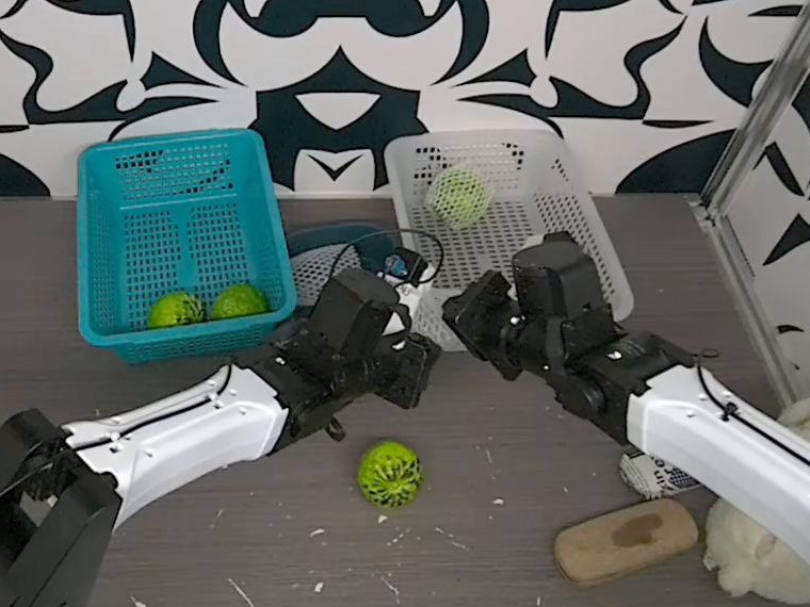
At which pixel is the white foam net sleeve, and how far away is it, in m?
(458, 195), 1.128 m
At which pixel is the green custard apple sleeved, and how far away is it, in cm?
(458, 198), 113.1 cm
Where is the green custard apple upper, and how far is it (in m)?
(389, 476), 0.880 m
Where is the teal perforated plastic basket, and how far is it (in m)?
(160, 215), 1.201 m
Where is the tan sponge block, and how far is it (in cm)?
(588, 548), 86.1 cm
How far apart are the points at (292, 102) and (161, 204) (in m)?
0.25
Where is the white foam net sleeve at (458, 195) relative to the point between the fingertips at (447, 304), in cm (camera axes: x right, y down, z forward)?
6.3, -14.5, 26.1
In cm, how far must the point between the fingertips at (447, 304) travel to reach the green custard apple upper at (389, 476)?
19.8
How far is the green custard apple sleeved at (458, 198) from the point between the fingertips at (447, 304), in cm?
30.6
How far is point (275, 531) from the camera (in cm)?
91.0
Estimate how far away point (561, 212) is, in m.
1.14
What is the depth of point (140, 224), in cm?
119.4
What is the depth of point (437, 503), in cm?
93.2
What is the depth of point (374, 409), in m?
0.79
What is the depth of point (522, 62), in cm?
110.2
